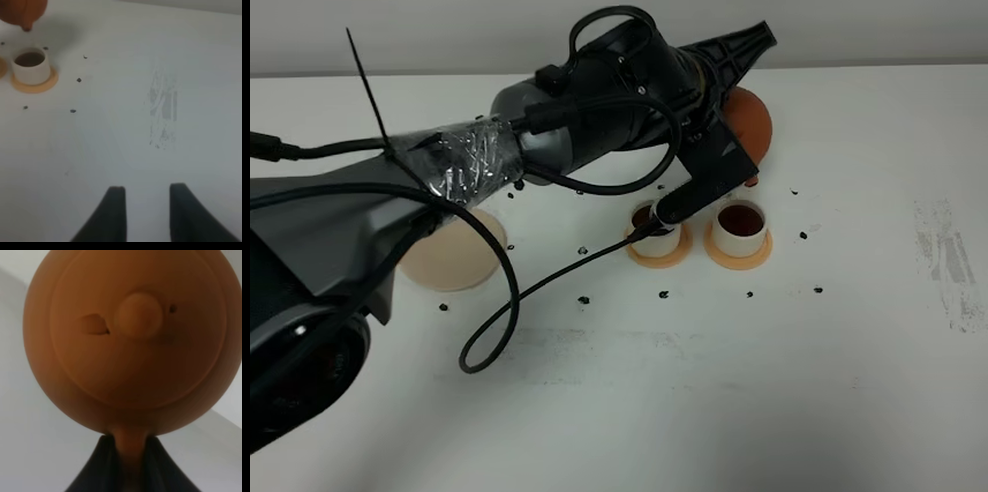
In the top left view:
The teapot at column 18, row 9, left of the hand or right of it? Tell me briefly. Left for the teapot at column 18, row 9.
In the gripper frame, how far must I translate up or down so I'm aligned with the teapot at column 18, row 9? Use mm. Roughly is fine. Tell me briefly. Moving 52 mm up aligns it.
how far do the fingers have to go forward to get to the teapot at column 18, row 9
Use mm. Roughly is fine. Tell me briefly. The teapot at column 18, row 9: 342 mm.
